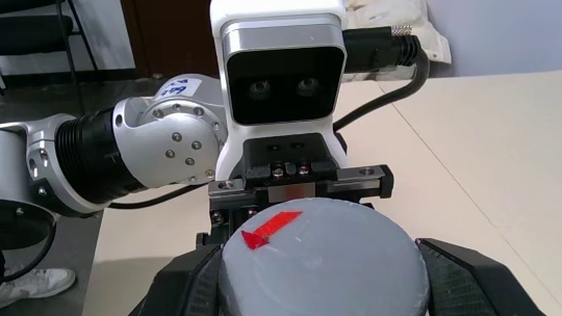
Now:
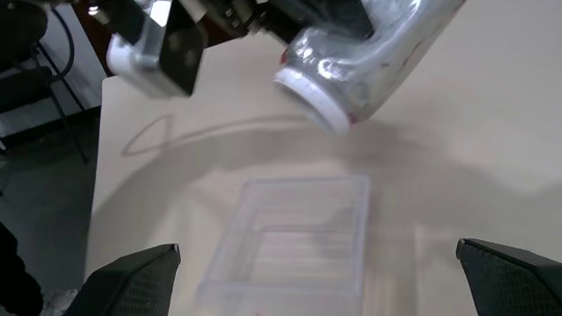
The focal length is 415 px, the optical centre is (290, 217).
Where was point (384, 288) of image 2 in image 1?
out of view
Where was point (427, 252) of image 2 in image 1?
out of view
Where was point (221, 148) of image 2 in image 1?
hidden
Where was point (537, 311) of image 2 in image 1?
on the gripper
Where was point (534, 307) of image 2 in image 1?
on the gripper
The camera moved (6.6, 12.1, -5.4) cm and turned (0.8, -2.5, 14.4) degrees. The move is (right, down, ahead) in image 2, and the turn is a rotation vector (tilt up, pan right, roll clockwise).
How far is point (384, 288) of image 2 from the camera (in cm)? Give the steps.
Match in image 1: out of view, so can't triangulate
Depth by eye ≈ 28.6 cm
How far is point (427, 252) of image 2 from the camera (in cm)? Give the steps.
Match in image 1: out of view, so can't triangulate
Depth by eye ≈ 30.2 cm
